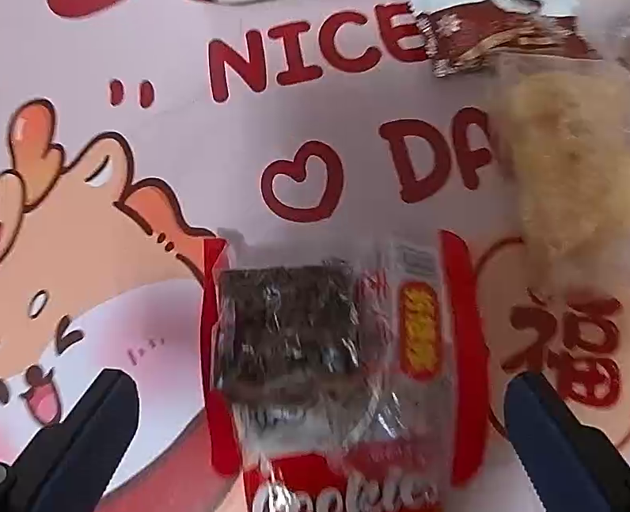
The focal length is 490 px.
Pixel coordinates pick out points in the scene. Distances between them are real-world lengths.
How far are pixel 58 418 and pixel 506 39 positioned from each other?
0.219 meters

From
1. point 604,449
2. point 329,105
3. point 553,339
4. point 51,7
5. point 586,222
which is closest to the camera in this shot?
point 604,449

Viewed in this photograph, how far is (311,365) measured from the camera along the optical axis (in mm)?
127

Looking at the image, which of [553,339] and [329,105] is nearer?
[553,339]

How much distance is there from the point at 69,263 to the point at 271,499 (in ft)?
0.371

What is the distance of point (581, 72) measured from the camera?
15.1cm

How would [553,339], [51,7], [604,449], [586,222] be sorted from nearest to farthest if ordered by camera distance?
[604,449] < [586,222] < [553,339] < [51,7]

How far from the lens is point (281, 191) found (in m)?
0.171

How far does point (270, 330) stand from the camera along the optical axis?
0.132m

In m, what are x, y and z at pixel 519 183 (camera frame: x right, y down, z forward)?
(0.066, -0.023, 0.147)

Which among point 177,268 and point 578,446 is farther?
point 177,268

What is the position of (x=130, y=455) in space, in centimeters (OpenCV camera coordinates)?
(-6.5, 7.1, 15.4)

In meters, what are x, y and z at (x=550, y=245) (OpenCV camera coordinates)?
(0.071, -0.003, 0.136)

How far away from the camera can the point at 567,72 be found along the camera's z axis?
0.490 ft

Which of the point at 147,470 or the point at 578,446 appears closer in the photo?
the point at 578,446

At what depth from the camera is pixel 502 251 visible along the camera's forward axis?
162 mm

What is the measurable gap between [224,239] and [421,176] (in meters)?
0.073

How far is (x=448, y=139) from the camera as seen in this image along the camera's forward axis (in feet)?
0.564

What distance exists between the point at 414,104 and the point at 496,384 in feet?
0.347

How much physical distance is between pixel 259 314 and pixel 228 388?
0.88 inches

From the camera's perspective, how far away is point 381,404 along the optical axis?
0.411 ft

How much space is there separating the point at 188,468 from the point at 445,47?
0.582 ft

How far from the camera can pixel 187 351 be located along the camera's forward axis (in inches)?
6.35
